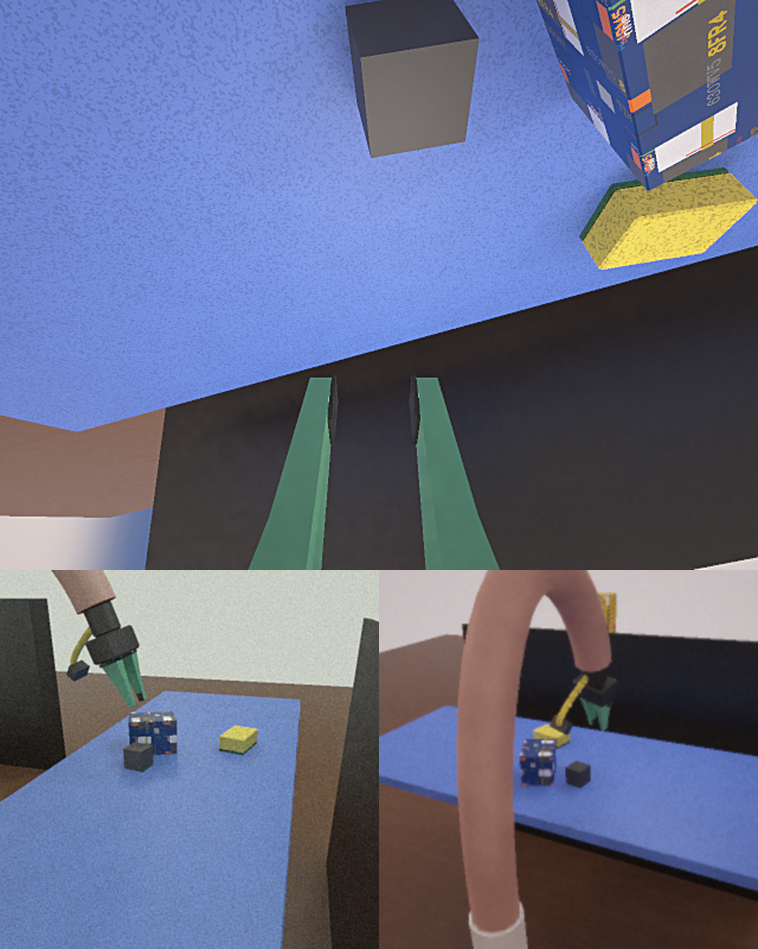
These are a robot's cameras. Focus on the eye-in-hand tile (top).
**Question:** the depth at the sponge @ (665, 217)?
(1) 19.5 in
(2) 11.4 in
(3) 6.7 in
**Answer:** 2

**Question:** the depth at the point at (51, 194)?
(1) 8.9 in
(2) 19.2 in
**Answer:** 1

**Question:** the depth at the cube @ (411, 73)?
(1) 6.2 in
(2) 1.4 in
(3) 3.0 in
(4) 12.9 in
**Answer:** 1

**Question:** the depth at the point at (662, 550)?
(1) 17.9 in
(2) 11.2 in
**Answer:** 1

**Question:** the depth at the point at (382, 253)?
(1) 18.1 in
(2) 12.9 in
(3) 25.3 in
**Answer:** 2

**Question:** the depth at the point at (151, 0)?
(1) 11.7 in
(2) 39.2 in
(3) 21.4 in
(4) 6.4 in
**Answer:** 4

